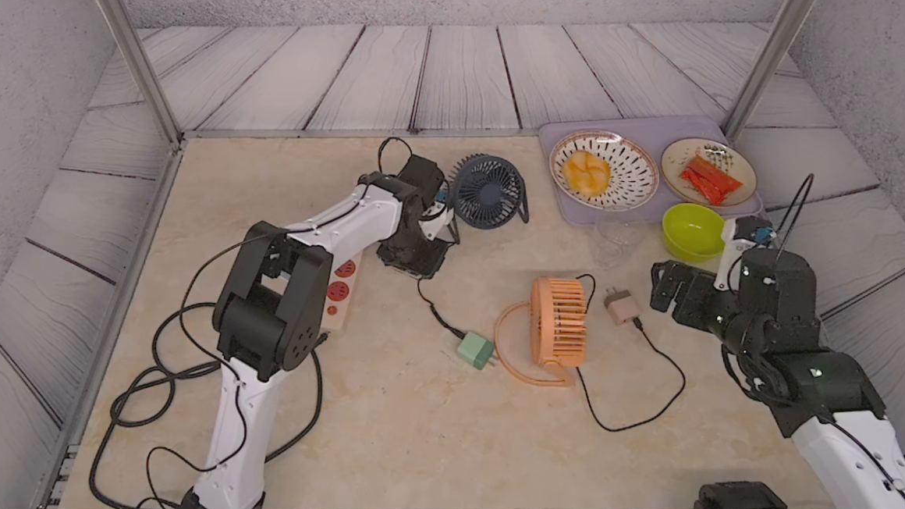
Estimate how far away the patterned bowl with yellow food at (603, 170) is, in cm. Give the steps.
True span ≈ 21.0 cm
Endpoints: (548, 170), (658, 170)
Span in pixels = 658 - 548 = 110 px
Focal length ≈ 590 px
Depth = focal length × true span / span in pixels = 590 × 21.0 / 110 = 112.6 cm
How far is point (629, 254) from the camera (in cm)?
103.6
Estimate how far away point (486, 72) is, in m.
1.156
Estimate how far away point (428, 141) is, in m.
1.231
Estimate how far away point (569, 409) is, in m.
0.869
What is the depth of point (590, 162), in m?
1.133
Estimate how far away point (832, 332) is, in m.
0.979
